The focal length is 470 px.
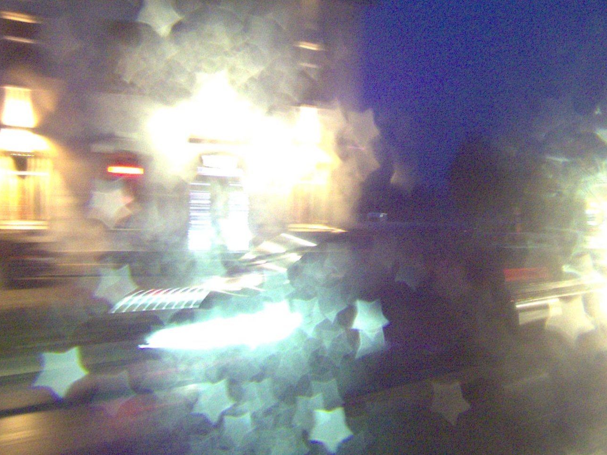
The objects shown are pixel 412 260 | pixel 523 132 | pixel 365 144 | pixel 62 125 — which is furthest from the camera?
pixel 523 132

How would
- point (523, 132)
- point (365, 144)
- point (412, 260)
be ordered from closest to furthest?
point (412, 260) < point (365, 144) < point (523, 132)

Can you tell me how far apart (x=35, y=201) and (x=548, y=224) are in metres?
50.3

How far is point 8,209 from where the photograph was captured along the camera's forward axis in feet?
47.6

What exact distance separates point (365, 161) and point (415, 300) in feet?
43.3

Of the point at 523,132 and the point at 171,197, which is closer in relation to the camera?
the point at 171,197

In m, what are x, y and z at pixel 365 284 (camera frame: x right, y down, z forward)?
(0.48, 0.42, 3.63)

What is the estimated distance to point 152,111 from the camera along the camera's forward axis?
15.1 metres

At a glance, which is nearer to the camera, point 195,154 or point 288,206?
point 195,154

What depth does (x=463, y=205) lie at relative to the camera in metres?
38.8

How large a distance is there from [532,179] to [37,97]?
115ft

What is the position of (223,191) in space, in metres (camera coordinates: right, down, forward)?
(-2.79, -1.19, 16.02)

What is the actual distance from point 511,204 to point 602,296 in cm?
2848

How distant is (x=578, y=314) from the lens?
745 centimetres

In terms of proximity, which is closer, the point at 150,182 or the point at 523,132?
the point at 150,182

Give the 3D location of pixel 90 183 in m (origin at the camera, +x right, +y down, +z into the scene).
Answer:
(-6.87, -1.35, 14.83)

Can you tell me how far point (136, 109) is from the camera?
15.0 m

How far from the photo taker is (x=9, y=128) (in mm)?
14152

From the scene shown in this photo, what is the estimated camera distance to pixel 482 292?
4.43m

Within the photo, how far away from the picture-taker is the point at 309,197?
55.0 ft

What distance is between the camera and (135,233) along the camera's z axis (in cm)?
1530

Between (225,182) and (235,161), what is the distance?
790mm

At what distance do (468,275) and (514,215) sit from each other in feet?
113
